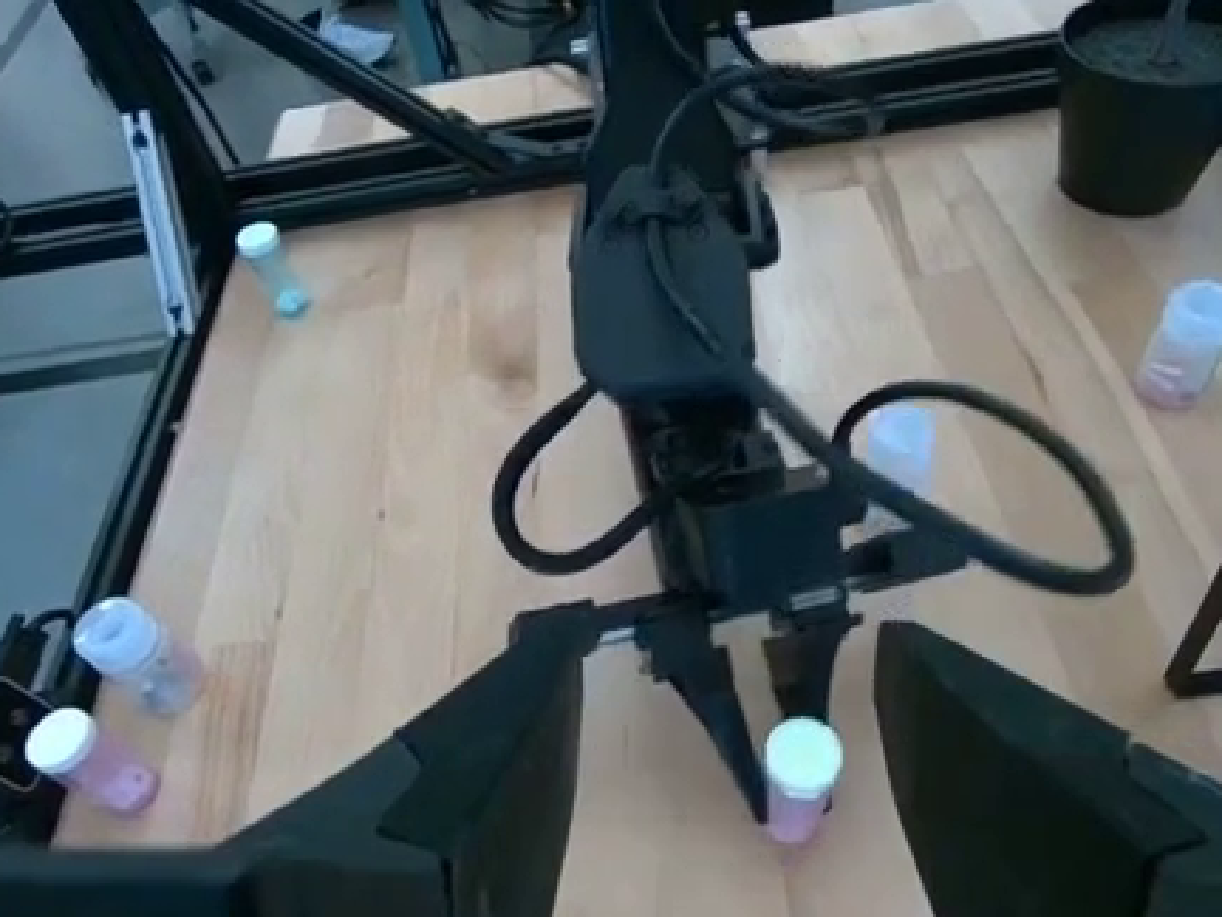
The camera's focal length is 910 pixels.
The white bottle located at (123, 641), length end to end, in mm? 67 millimeters
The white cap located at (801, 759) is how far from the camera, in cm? 31.6 centimeters
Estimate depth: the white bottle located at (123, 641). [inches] 16.3 inches
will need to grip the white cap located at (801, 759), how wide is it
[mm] 26 millimeters
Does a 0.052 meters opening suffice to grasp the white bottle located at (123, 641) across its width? Yes
